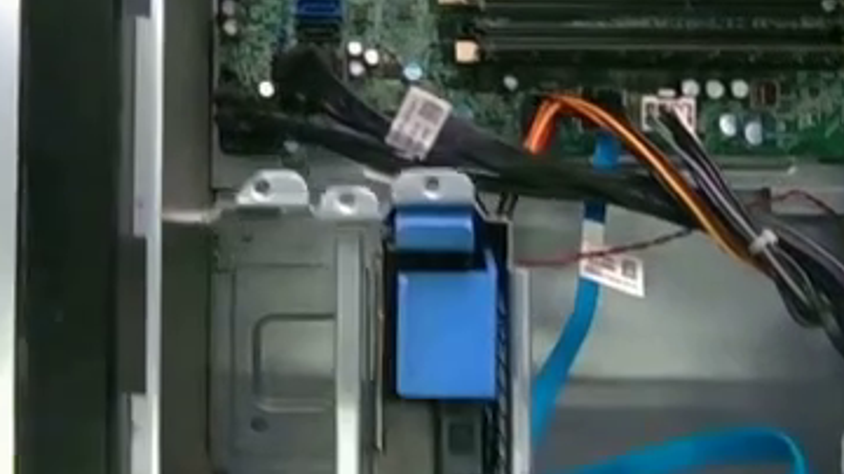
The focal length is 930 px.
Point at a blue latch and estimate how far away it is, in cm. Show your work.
Pixel: (446, 313)
Endpoints: (446, 207), (446, 397)
Apparent size = 397 - 207 = 190 px
True size ≈ 4.0 cm
Distance = focal length · true size / apparent size = 930 · 4.0 / 190 = 19.6 cm
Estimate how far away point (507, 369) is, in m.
0.208
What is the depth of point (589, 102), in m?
0.321
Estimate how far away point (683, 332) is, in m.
0.357
